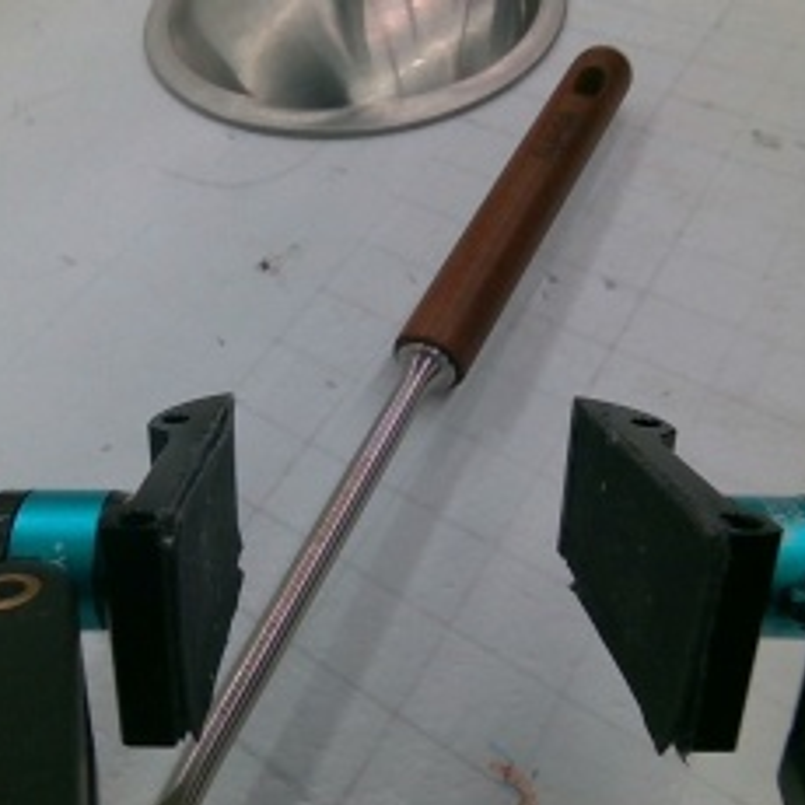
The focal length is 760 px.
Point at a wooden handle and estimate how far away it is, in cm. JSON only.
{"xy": [449, 323], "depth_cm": 16.6}
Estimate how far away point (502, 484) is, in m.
0.16
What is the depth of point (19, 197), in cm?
23.2
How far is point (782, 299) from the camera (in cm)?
18.4
